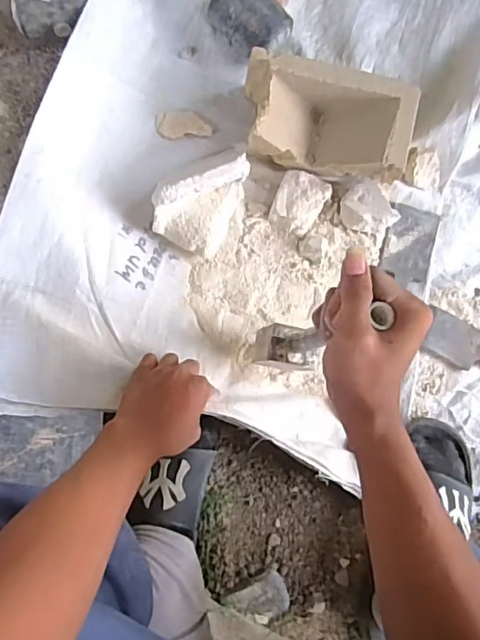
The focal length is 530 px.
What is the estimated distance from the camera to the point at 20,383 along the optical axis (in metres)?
0.548

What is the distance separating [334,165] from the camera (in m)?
0.654

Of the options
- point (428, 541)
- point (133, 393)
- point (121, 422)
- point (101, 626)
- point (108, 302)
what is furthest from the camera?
point (108, 302)

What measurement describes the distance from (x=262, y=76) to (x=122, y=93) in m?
0.175

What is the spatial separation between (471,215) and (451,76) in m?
0.182

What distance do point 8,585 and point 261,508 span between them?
1.257ft

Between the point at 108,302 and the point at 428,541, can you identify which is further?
the point at 108,302

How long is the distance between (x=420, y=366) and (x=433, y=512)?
340 mm

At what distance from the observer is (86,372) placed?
21.65 inches

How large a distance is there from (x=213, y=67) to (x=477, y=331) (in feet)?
1.584

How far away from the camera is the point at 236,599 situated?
1.994ft

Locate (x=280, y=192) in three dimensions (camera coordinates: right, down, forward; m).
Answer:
(0.049, -0.161, 0.670)

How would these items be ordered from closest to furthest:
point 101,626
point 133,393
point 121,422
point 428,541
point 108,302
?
1. point 428,541
2. point 101,626
3. point 121,422
4. point 133,393
5. point 108,302

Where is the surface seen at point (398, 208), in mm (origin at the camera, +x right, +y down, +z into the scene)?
(203, -144, 699)

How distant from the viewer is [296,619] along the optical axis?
645 mm

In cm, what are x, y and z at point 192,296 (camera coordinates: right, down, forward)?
(-6.1, -3.0, 65.0)

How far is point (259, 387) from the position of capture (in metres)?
0.656

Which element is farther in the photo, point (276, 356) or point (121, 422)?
point (276, 356)

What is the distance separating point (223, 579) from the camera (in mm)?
616

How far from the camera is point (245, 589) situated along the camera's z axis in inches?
24.13

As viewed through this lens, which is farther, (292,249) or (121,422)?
(292,249)

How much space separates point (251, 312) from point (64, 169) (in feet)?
0.926

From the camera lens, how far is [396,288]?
0.386 meters
